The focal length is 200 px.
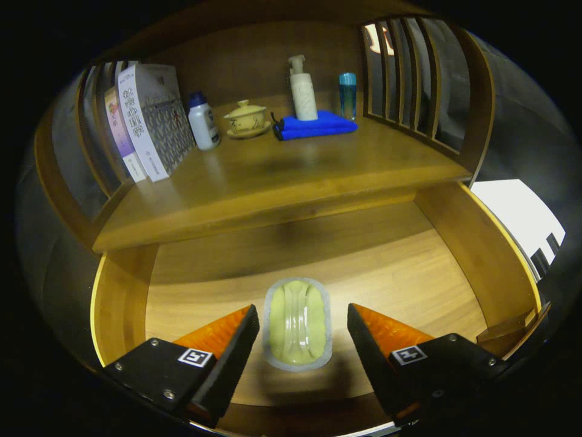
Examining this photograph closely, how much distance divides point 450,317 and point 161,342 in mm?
289

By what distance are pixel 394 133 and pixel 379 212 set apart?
17.8 cm

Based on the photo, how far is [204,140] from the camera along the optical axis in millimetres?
297

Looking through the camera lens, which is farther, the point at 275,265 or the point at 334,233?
the point at 334,233

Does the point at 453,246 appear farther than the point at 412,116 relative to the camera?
No

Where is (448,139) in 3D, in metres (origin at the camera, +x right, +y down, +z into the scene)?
(0.754, -0.455, 0.662)

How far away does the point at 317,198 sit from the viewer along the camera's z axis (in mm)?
179

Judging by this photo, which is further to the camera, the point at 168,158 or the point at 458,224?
the point at 168,158

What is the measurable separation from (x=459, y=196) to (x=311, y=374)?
314 mm

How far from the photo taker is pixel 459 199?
0.200 meters

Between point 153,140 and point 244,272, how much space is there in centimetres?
25.4

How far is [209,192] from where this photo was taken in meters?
0.210

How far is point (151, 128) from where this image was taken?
20.3cm

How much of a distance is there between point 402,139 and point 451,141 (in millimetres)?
746

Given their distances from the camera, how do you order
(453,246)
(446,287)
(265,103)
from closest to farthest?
(446,287)
(453,246)
(265,103)

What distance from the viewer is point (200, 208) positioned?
188 millimetres

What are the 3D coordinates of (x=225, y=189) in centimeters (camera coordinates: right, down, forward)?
(-7.2, -3.8, 21.0)

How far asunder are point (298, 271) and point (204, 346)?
0.179 metres

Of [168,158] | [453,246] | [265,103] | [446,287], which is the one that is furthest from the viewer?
[265,103]

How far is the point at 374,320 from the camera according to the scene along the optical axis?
0.105 m

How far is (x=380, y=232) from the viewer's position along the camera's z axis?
0.277 m

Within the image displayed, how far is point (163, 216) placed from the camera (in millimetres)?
188

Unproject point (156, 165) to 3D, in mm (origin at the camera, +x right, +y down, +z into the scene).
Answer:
(-202, -93, 238)
